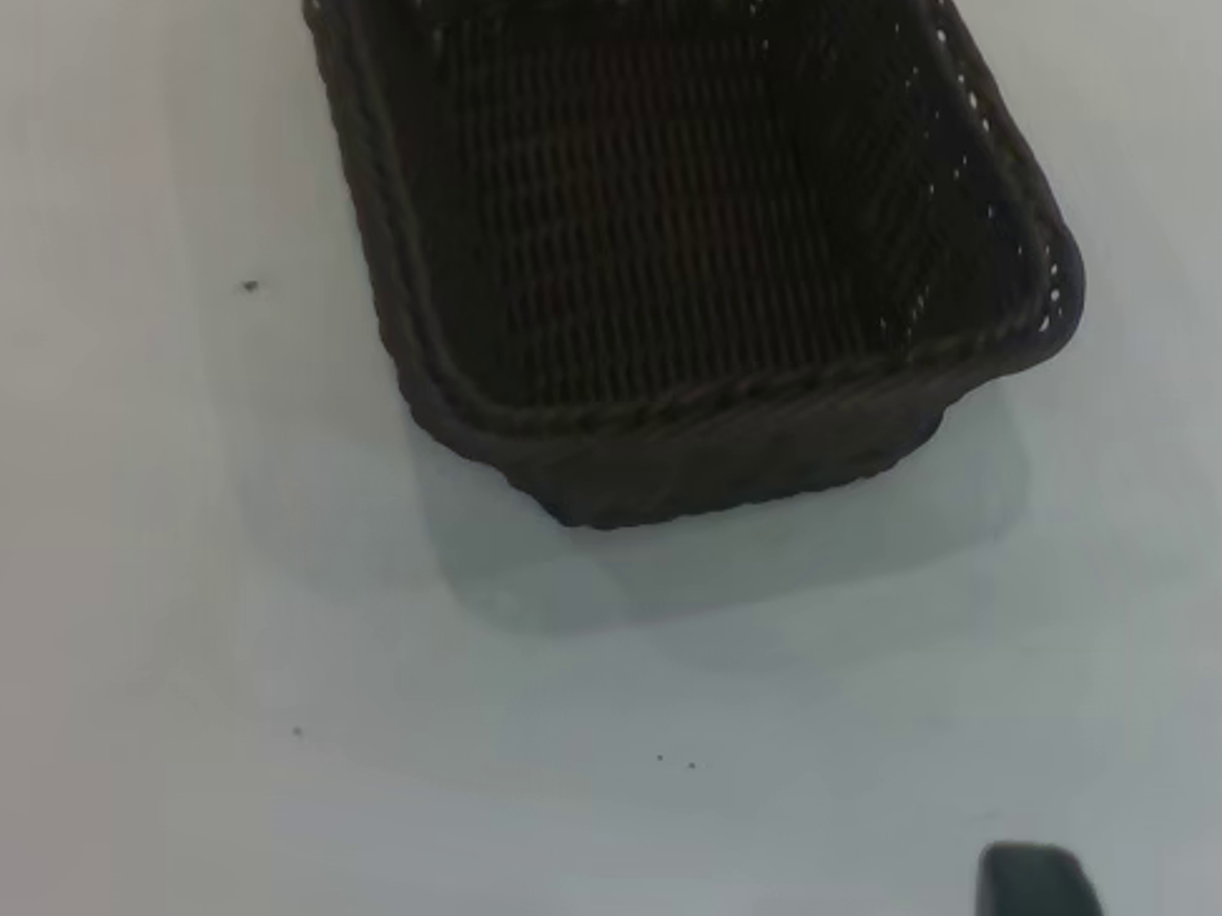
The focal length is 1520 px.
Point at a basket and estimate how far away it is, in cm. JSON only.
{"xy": [706, 222], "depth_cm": 57.3}
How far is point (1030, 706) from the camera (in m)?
0.49
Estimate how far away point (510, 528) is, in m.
0.50
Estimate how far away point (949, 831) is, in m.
0.46
